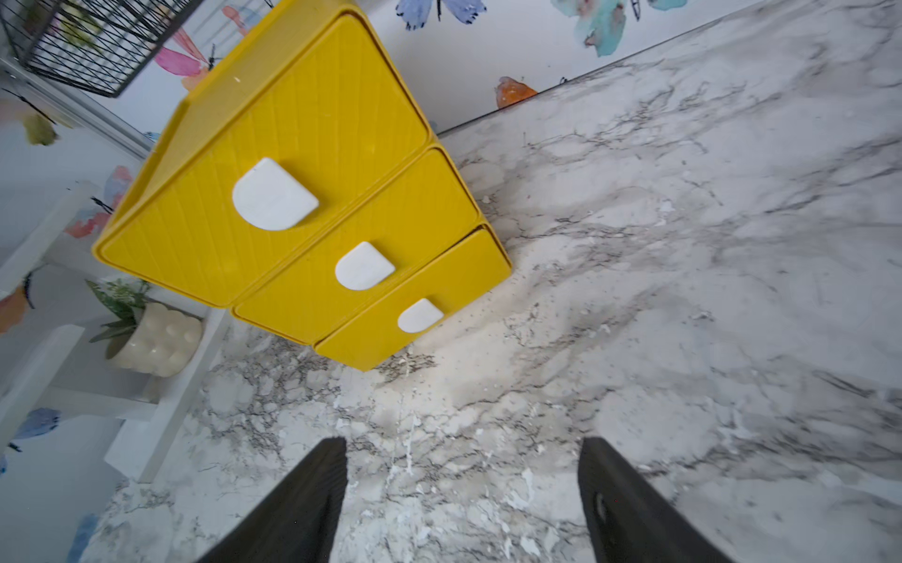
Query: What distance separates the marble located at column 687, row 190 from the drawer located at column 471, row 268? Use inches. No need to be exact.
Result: About 7 in
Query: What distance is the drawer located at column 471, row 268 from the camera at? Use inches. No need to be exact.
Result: About 11 in
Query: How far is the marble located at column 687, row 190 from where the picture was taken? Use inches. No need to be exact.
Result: About 10 in
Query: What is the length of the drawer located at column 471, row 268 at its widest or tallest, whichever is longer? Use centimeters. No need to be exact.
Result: About 18 cm
